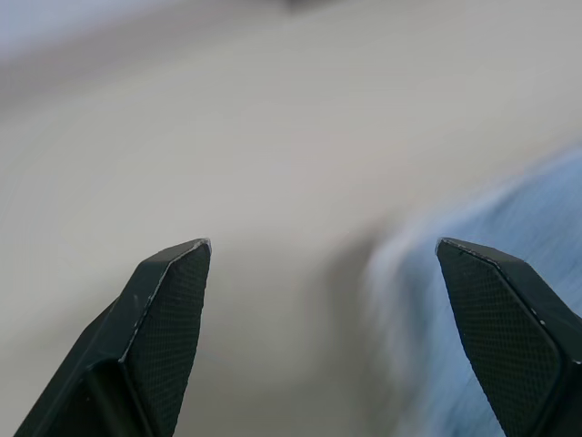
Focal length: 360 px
From the viewpoint of this shot, is the spot at pixel (522, 206) under 100mm away? no
Along the viewing direction, how far away is the spot at pixel (507, 224) in mm? 142
farther from camera: the spot at pixel (539, 230) than the spot at pixel (466, 268)? yes
